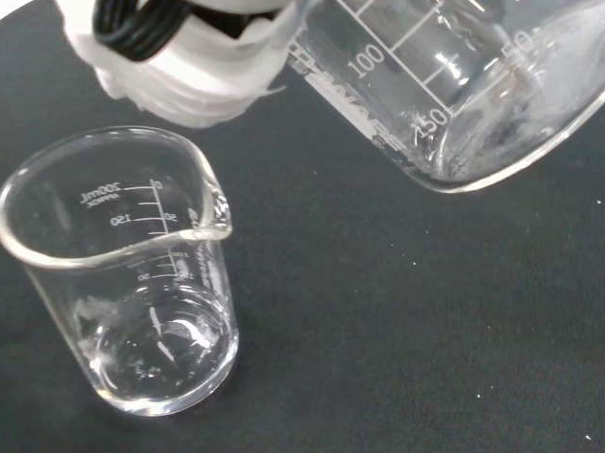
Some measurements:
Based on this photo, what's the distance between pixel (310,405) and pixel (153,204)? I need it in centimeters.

approximately 10.3 centimeters

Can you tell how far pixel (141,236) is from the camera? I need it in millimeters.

approximately 247 millimeters

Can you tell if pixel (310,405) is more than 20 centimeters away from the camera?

yep

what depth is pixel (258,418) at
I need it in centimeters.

approximately 23.4 centimeters

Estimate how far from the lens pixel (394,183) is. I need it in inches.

approximately 13.3 inches

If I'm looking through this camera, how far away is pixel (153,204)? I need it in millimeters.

approximately 237 millimeters

